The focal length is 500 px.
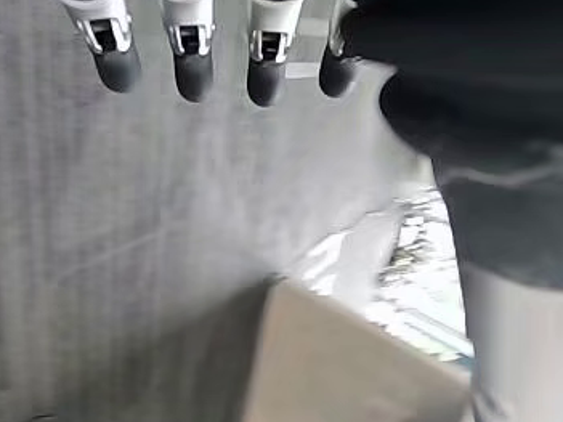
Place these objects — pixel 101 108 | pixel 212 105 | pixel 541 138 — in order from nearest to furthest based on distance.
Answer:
1. pixel 541 138
2. pixel 101 108
3. pixel 212 105

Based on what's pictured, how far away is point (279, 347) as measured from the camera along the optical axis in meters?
1.839

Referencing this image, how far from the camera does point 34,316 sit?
2.999 feet

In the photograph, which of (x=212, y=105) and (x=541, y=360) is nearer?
(x=541, y=360)

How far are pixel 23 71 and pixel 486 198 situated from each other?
0.785m

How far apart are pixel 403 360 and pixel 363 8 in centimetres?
160.1

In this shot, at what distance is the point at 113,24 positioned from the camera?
13.1 centimetres

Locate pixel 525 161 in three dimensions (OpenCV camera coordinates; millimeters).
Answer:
(30, -6, 62)

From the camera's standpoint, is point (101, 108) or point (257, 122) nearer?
point (101, 108)

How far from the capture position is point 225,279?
57.59 inches

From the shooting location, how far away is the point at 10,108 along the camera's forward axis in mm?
716

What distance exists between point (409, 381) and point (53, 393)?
3.327ft

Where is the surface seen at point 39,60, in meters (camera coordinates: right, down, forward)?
(-0.360, -0.225, 0.723)

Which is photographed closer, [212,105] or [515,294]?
[515,294]

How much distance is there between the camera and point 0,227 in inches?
30.79

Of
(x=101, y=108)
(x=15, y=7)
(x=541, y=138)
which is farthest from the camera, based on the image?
(x=101, y=108)

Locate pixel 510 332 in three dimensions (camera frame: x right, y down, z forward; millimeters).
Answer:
(35, 19, 78)

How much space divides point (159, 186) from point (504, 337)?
1.026 metres

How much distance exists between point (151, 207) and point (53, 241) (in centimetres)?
23.1

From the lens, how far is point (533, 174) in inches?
2.46

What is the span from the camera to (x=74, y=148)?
2.752 feet

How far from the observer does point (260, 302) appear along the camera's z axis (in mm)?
1738

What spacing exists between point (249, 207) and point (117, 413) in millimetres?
624
